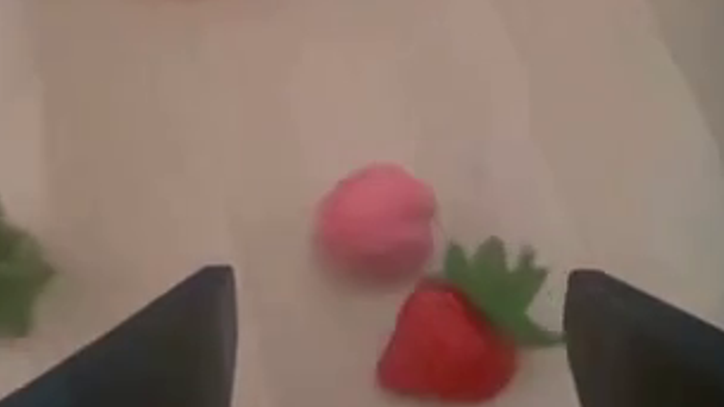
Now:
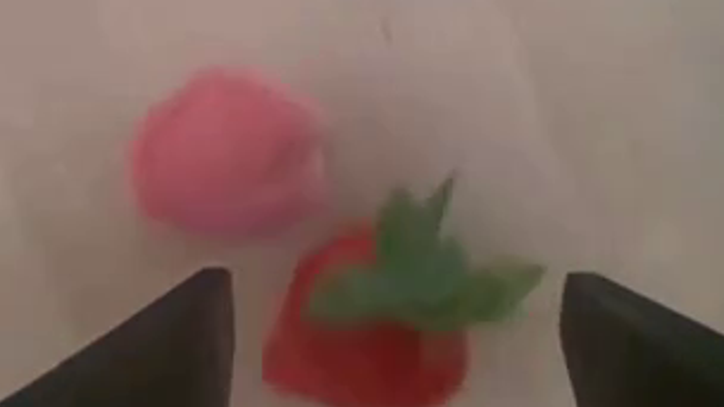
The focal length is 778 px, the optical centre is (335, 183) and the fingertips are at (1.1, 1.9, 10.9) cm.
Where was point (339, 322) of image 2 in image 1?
[429, 329]
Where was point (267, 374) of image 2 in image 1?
[378, 373]
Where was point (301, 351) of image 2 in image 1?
[406, 348]
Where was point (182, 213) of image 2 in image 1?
[349, 247]
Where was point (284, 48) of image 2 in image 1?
[415, 166]
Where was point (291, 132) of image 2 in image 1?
[421, 202]
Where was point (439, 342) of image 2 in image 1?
[498, 344]
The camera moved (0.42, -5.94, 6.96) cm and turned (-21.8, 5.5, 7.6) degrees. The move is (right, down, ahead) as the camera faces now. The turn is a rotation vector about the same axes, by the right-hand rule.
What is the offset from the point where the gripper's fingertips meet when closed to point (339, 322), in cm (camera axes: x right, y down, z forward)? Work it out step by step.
Match in image 1: (429, 329)
Lens distortion: small
Corrected for the turn = (429, 329) rotated by (21.8, -5.5, -7.6) degrees = (352, 21)
Shift in y = 21 - 322 = -301 px
Pixels from centre = 21 - 183 = -162 px
Depth = (focal length * move down - pixels from centre * move ahead) / shift = (778 * (-5.94) - (-162) * 6.96) / (-301) = (-4621.32 - (-1127.52)) / (-301) = -3493.8 / (-301) = 11.6 cm
Right of the camera = (x - centre x) * depth / focal length = (339 - 335) * 11.6 / 778 = 0.1 cm
Down from the camera = (y - centre y) * depth / focal length = (322 - 183) * 11.6 / 778 = 2.1 cm
From the fingertips = (right, down, depth) - fingertips = (0.1, 2.1, 11.6) - (1.1, 1.9, 10.9) = (-1.0, 0.2, 0.7) cm
Is that point where the fingertips would close? maybe
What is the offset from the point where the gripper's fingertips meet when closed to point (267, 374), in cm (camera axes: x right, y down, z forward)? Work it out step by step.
Match in image 1: (378, 373)
Lens distortion: small
Corrected for the turn = (378, 373) rotated by (21.8, -5.5, -7.6) degrees = (307, 71)
Shift in y = 71 - 374 = -303 px
Pixels from centre = 71 - 183 = -112 px
Depth = (focal length * move down - pixels from centre * move ahead) / shift = (778 * (-5.94) - (-112) * 6.96) / (-303) = (-4621.32 - (-779.52)) / (-303) = -3841.8 / (-303) = 12.7 cm
Right of the camera = (x - centre x) * depth / focal length = (267 - 335) * 12.7 / 778 = -1.1 cm
Down from the camera = (y - centre y) * depth / focal length = (374 - 183) * 12.7 / 778 = 3.1 cm
From the fingertips = (right, down, depth) - fingertips = (-1.1, 3.1, 12.7) - (1.1, 1.9, 10.9) = (-2.2, 1.2, 1.8) cm
Is that point where the fingertips would close? no
